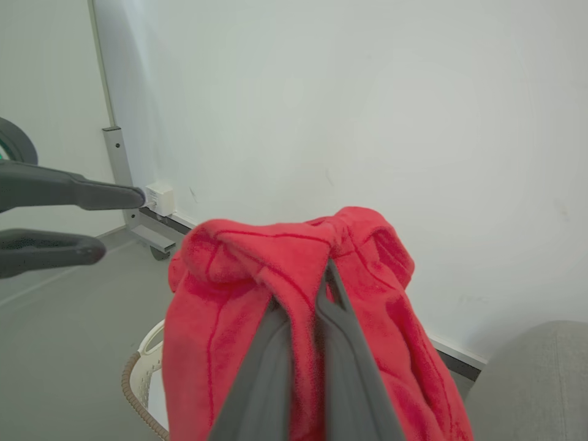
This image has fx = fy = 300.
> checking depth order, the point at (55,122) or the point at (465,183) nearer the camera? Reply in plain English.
It's the point at (465,183).
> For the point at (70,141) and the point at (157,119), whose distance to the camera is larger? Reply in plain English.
That's the point at (157,119).
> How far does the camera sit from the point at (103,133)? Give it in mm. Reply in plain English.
841 millimeters.
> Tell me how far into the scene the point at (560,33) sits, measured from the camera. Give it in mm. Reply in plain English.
It's roughly 380 millimeters from the lens.
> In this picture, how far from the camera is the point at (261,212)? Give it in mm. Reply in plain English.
About 838 millimeters.
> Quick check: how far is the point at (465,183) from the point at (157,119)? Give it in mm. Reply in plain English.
I get 870 millimeters.
